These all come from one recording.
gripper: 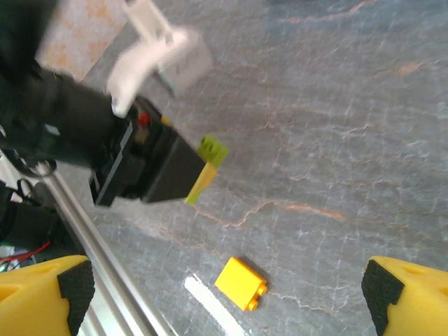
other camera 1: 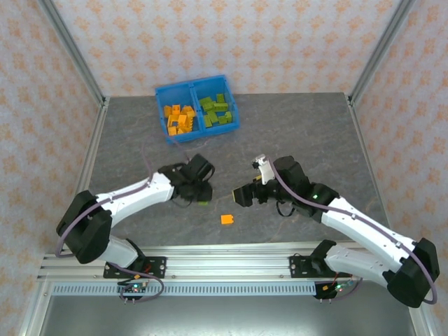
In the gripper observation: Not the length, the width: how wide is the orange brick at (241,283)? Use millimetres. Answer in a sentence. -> I'd say 41 mm.
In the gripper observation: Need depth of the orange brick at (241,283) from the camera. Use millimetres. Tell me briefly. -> Approximately 253 mm.
